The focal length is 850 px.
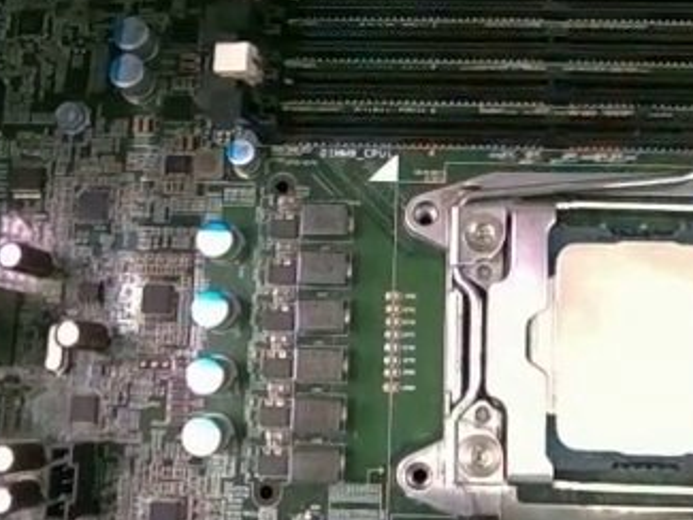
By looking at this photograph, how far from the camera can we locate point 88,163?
19.6 cm

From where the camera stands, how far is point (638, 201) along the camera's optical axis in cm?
17.8

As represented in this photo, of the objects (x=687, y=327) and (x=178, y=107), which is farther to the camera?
(x=178, y=107)

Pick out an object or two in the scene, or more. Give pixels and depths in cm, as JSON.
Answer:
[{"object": "closed cpu cover", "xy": [649, 231], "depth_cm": 17.7}]

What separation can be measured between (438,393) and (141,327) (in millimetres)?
66

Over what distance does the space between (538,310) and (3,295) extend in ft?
0.374

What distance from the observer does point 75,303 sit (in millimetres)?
192

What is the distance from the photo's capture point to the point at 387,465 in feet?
0.589

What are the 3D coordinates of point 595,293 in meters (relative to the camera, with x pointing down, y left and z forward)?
(0.007, -0.052, 0.173)

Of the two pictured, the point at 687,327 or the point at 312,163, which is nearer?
the point at 687,327

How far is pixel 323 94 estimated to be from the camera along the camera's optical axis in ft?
0.622

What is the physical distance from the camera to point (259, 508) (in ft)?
0.595

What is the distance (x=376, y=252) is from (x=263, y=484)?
55 mm

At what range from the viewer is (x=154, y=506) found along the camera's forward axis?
183mm

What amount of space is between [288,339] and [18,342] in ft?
0.197

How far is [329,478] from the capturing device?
0.566 ft

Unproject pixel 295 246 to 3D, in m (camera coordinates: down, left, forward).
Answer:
(-0.003, 0.011, 0.187)
